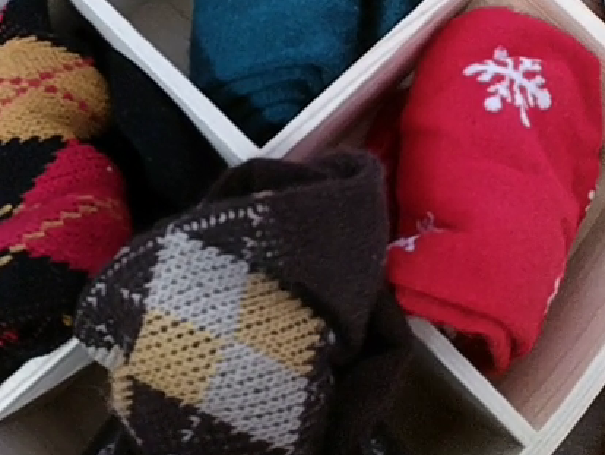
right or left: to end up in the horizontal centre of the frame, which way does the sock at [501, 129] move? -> left
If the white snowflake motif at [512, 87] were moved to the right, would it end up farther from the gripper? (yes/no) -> yes
